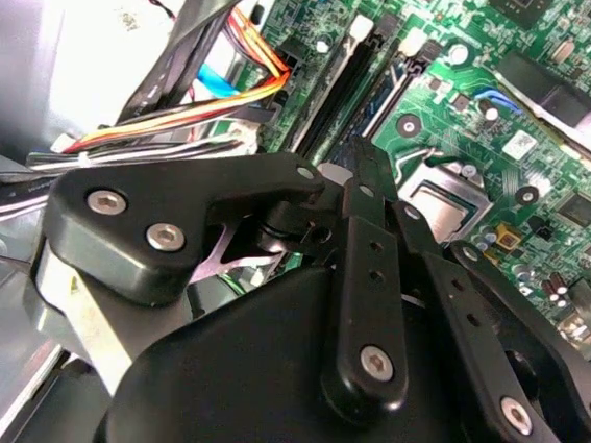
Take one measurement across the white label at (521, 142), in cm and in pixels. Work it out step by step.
Actual size ≈ 1.2 cm
Edge pixels: (510, 154), (529, 135)
Size in the image = sqrt((529 - 510)^2 + (154 - 135)^2) = 27 px
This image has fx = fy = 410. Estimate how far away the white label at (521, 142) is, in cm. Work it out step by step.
Distance from the camera = focal length * actual size / size in the image = 410 * 1.2 / 27 = 18.2 cm
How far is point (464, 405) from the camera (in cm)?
7.1
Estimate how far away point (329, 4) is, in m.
0.170
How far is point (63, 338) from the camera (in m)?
0.084
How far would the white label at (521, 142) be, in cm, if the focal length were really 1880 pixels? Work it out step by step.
Distance from the camera = focal length * actual size / size in the image = 1880 * 1.2 / 27 = 83.6 cm
